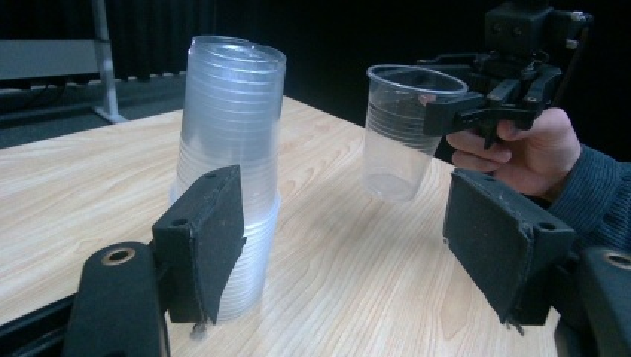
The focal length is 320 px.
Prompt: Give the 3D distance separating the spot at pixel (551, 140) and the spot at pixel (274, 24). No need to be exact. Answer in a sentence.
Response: The actual distance between the spot at pixel (551, 140) and the spot at pixel (274, 24) is close to 47 in.

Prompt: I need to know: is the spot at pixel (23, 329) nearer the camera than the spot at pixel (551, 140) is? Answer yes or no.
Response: Yes.

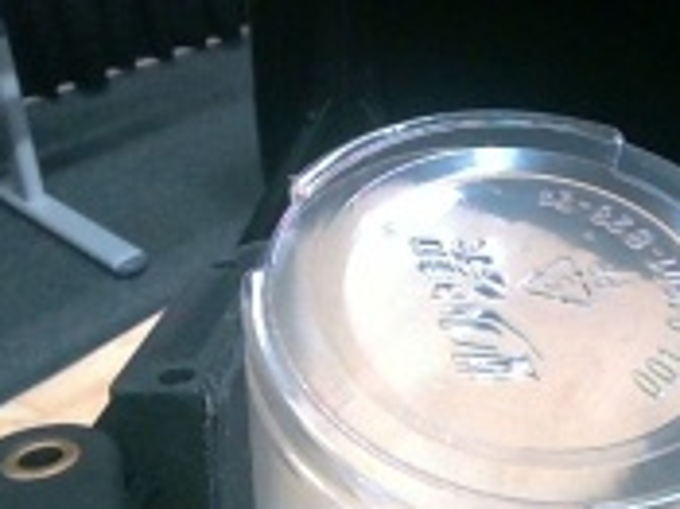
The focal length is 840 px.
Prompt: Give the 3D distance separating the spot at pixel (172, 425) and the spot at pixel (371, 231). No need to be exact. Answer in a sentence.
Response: The actual distance between the spot at pixel (172, 425) and the spot at pixel (371, 231) is close to 1 in.

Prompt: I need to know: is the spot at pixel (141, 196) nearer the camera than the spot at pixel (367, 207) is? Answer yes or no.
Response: No.

